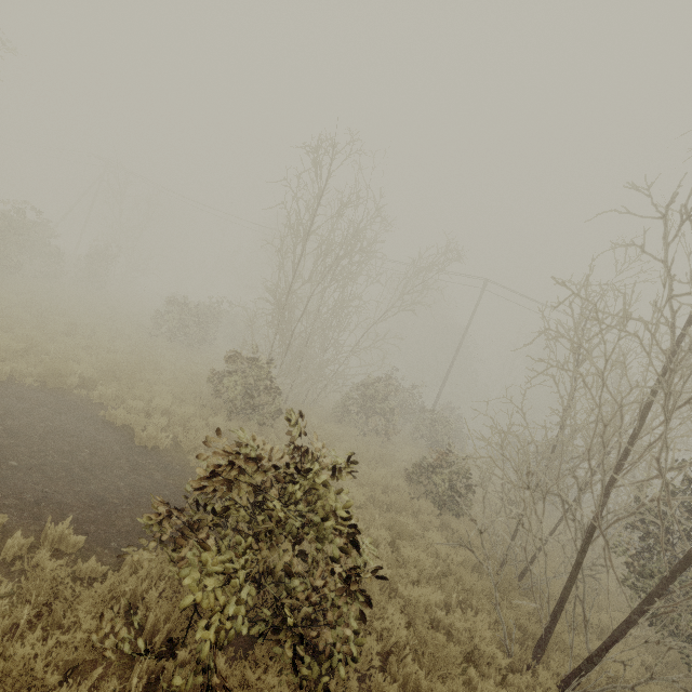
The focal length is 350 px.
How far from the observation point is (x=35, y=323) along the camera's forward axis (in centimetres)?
1203

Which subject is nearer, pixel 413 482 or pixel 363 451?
pixel 413 482

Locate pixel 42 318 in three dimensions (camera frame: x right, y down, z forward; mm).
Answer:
(-11498, -1045, 13117)

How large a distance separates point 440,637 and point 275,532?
3284 mm

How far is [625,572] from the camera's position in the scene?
42.4 ft

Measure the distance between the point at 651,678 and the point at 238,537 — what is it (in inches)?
211

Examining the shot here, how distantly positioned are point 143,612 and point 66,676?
73 centimetres

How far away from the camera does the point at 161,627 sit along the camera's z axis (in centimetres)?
384

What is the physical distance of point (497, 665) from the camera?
584cm

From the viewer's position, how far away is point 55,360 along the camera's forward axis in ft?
29.6

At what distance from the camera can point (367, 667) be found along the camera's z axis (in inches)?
181

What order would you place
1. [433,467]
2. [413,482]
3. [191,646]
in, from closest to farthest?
[191,646] < [433,467] < [413,482]

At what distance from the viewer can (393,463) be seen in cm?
1459

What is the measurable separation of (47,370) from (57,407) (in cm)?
126

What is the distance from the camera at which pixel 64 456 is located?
6465mm

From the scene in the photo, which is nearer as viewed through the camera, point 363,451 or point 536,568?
point 536,568

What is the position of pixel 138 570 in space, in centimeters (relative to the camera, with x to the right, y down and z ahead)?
(-270, 292, 451)

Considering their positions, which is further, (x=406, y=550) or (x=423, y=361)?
(x=423, y=361)

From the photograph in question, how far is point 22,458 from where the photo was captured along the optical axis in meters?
5.94

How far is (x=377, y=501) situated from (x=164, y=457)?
5.66 m

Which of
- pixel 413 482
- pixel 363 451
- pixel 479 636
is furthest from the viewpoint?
pixel 363 451
